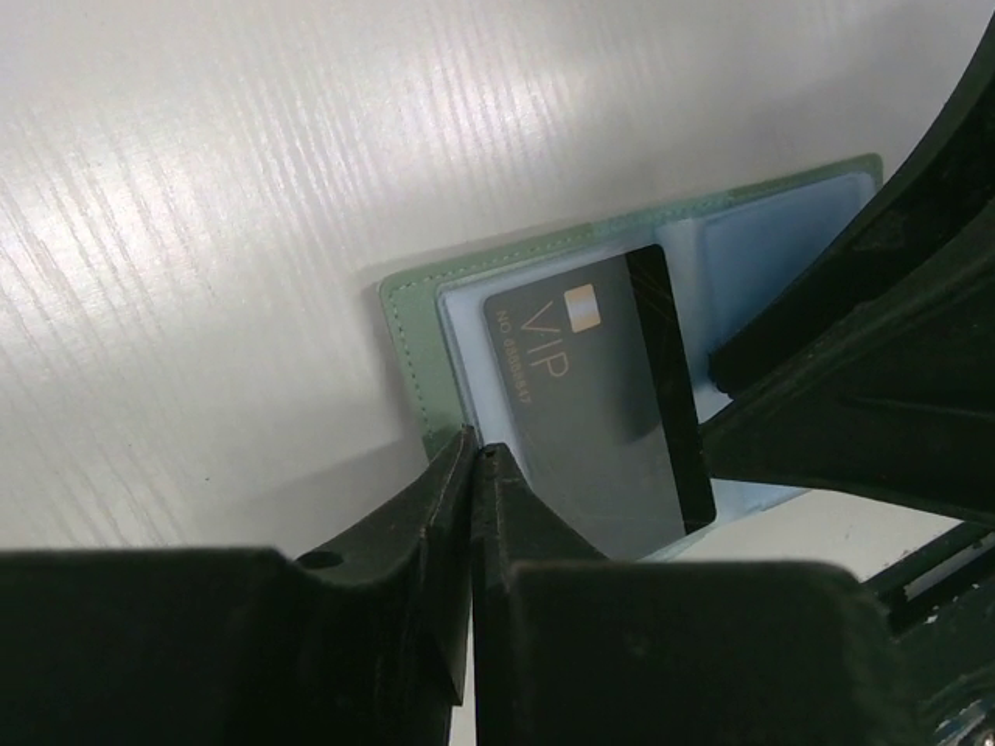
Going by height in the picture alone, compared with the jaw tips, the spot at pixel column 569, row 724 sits lower.
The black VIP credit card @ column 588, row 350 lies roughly 42 mm from the fingertips.
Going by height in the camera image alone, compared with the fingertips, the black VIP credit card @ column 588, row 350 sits higher.
